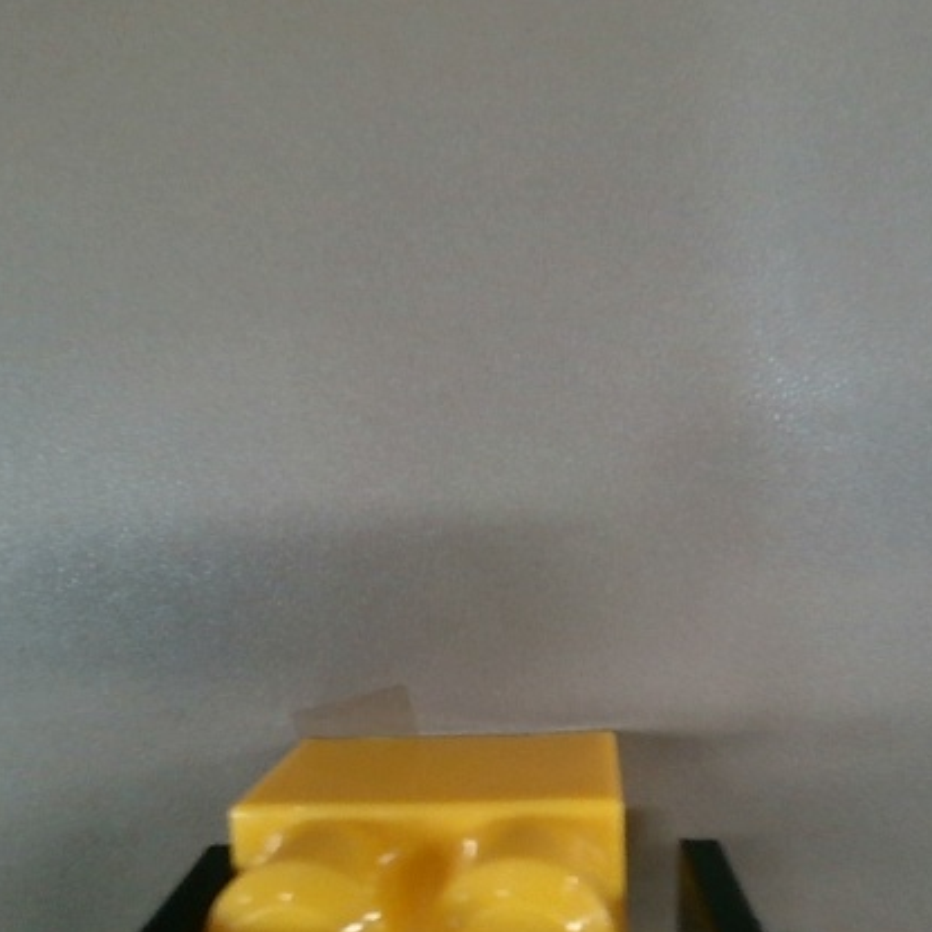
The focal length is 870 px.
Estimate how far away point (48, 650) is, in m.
0.173
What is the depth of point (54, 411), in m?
0.170
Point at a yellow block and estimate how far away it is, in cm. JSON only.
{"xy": [449, 863], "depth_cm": 13.6}
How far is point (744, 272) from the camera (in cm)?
16.4
